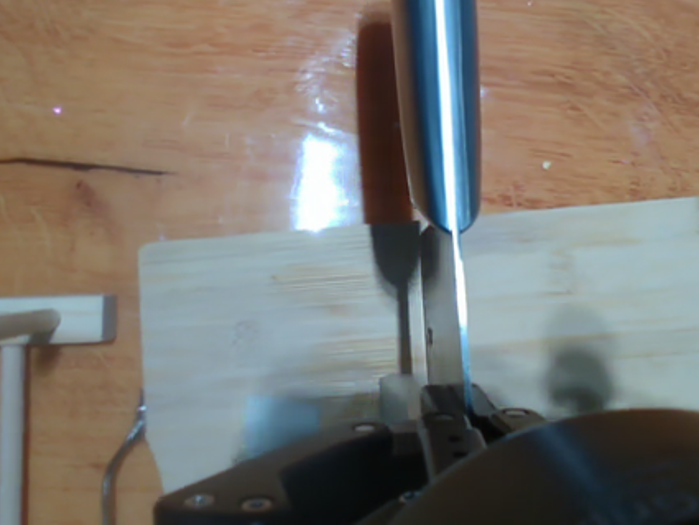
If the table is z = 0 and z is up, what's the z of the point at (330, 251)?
It's 0.7in up.
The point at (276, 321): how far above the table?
It's 0.7in up.
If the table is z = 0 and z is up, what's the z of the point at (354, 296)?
It's 0.7in up.
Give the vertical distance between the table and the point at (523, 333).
It's 0.7in up.
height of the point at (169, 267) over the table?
It's 0.7in up.
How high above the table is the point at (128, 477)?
It's 0.0in up.
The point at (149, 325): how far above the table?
Its height is 0.7in.
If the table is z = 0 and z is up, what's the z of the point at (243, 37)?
It's 0.0in up.
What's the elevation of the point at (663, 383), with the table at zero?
Its height is 0.7in.
